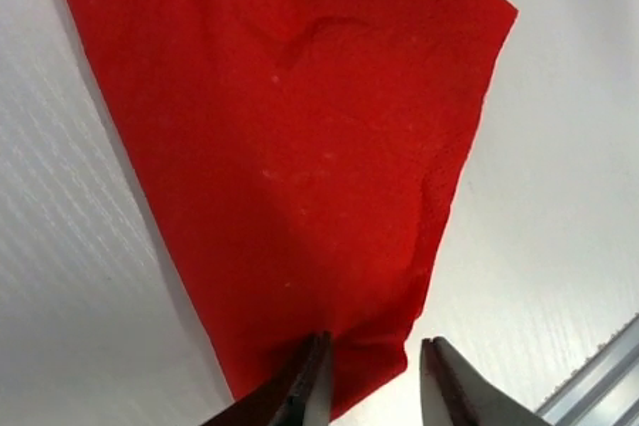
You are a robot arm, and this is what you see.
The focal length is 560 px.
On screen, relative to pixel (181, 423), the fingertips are higher.
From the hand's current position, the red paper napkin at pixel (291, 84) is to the left.
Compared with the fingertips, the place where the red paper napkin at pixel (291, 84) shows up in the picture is higher.
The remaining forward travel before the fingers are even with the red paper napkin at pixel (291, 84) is 5 cm.
